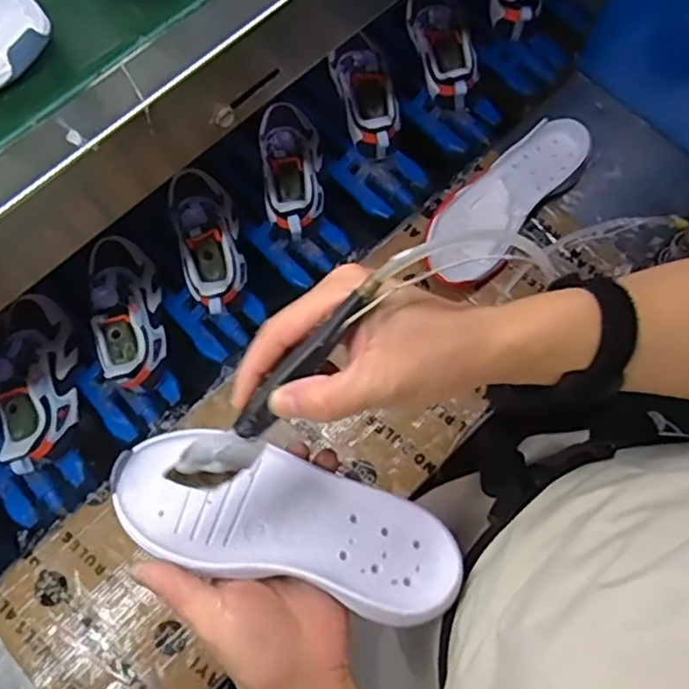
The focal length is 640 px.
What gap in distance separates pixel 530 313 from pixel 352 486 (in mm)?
162

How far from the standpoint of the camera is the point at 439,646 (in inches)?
16.18

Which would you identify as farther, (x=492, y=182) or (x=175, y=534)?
(x=492, y=182)

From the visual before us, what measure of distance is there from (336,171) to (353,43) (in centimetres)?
16.5

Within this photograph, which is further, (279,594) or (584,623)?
(279,594)

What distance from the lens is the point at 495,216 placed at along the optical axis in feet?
2.386

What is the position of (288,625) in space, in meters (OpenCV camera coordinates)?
(-0.033, 0.164, 0.382)

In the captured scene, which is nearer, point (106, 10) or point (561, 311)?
point (561, 311)

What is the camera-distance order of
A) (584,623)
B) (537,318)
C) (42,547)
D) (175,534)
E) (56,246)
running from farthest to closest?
(56,246) → (42,547) → (175,534) → (537,318) → (584,623)

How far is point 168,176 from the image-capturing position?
0.786 metres

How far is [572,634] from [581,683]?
0.023 metres

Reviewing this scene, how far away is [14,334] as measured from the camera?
730 mm

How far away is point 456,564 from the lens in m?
0.397

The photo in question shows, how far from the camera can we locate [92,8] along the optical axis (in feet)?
1.353

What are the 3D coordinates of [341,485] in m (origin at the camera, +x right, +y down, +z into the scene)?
(-0.002, 0.090, 0.416)

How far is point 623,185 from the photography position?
2.437ft

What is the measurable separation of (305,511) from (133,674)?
353 mm

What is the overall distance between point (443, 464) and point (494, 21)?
0.563 metres

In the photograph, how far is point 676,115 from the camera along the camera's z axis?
2.705 ft

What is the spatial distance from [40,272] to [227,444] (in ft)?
1.715

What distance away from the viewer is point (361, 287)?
304mm

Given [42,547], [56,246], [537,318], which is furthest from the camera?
[56,246]

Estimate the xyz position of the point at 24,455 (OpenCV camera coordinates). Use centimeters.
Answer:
(-32.3, 11.1, 65.1)
